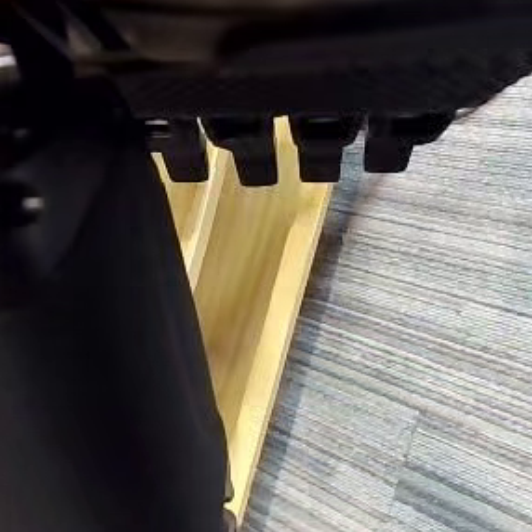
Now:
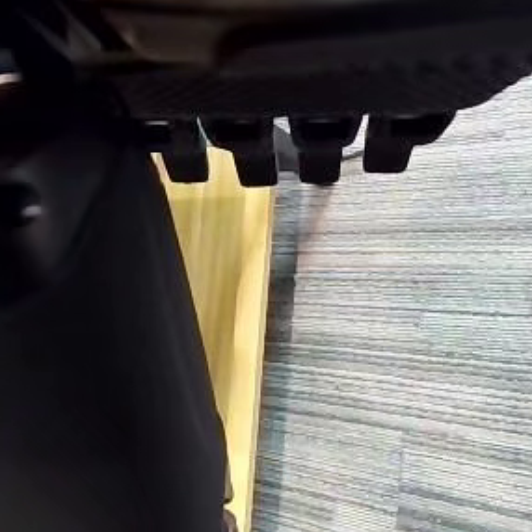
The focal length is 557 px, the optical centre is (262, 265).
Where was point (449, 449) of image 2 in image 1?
[461, 438]
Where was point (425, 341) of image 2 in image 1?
[462, 330]
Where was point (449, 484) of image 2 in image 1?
[453, 470]
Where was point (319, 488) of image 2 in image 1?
[326, 445]
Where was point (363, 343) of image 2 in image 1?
[399, 318]
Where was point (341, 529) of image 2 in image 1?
[339, 486]
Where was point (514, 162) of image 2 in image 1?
out of view
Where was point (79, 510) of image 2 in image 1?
on the gripper
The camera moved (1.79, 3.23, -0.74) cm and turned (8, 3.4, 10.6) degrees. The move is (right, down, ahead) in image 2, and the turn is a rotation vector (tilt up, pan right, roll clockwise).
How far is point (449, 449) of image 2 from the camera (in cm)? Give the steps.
In image 1: (461, 438)
Lens distortion: small
Without the rotation = (461, 438) rotated by (-8, -3.4, -10.6) degrees = (470, 484)
Disparity in y = 484 - 449 = 35 px
Pixels from centre = 484 - 265 = 219 px
Depth = (focal length × move down - pixels from centre × move ahead) / disparity = (557 × 3.23 - 219 × (-0.74)) / 35 = (1799.11 - (-162.06)) / 35 = 1961.17 / 35 = 56.0 cm
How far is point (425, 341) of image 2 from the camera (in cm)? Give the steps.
In image 1: (462, 330)
Lens distortion: small
Without the rotation = (462, 330) rotated by (-8, -3.4, -10.6) degrees = (445, 373)
Disparity in y = 373 - 341 = 32 px
Pixels from centre = 373 - 265 = 108 px
Depth = (focal length × move down - pixels from centre × move ahead) / disparity = (557 × 3.23 - 108 × (-0.74)) / 32 = (1799.11 - (-79.92)) / 32 = 1879.03 / 32 = 58.7 cm
